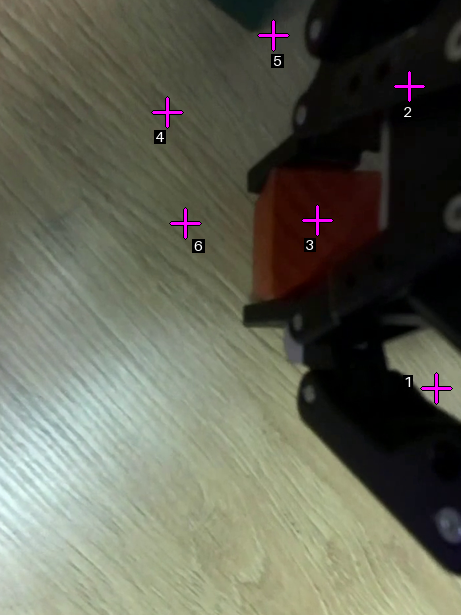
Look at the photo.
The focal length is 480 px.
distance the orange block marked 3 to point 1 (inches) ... 3.6
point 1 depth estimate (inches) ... 7.4
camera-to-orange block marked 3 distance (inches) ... 5.6
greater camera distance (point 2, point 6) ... point 6
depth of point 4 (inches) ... 7.0
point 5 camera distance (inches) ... 7.2
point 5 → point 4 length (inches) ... 1.9
